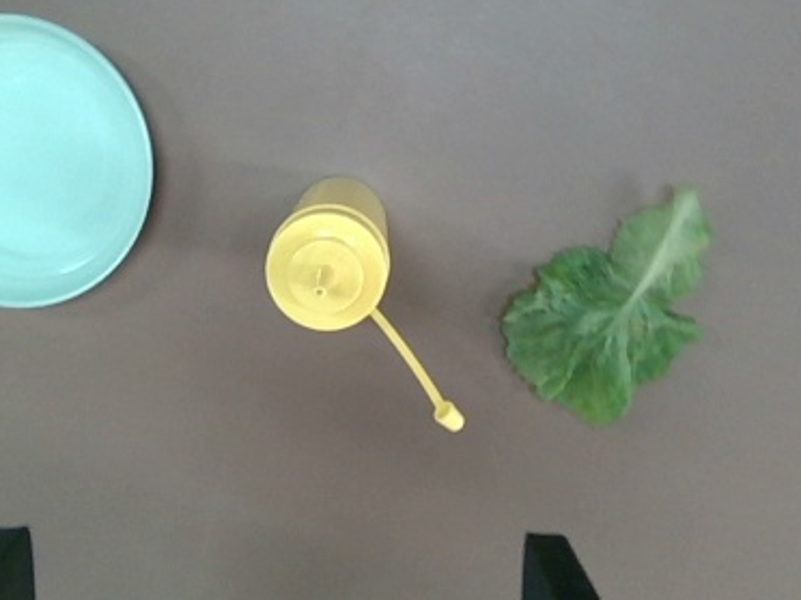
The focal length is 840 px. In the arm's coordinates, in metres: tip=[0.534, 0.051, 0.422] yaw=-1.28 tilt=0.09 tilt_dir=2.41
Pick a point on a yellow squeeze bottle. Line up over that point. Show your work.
Yellow squeeze bottle: at (328, 256)
Spot straight below the gripper: (352, 289)
Offset right in the picture ≈ -0.012 m
Offset up in the picture ≈ 0.016 m
Picture right, in the arm's axes = (cos(yaw), sin(yaw)) = (cos(-1.28), sin(-1.28)) = (0.287, -0.958)
Picture up, in the arm's axes = (-sin(yaw), cos(yaw)) = (0.958, 0.287)
Move = offset right × picture right + offset up × picture up = -0.012 × (0.287, -0.958) + 0.016 × (0.958, 0.287) = (0.012, 0.016) m
Target = tip + move = (0.534, 0.051) + (0.012, 0.016) = (0.546, 0.067) m
Length of the move = √(0.012² + 0.016²) = 0.02000 m
Lined up already (within 0.02 m)? 0.02000 ≥ 0.02, so no
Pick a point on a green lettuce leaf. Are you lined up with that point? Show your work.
Green lettuce leaf: at (591, 332)
Spot straight below the gripper: (352, 289)
Offset right in the picture ≈ 0.153 m
Offset up in the picture ≈ -0.063 m
Picture right, in the arm's axes = (cos(yaw), sin(yaw)) = (cos(-1.28), sin(-1.28)) = (0.287, -0.958)
Picture up, in the arm's axes = (-sin(yaw), cos(yaw)) = (0.958, 0.287)
Move = offset right × picture right + offset up × picture up = 0.153 × (0.287, -0.958) + (-0.063) × (0.958, 0.287) = (-0.016, -0.165) m
Target = tip + move = (0.534, 0.051) + (-0.016, -0.165) = (0.518, -0.114) m
Length of the move = √((-0.016)² + (-0.165)²) = 0.166 m
Lined up (within 0.02 m)? 0.166 ≥ 0.02, so no
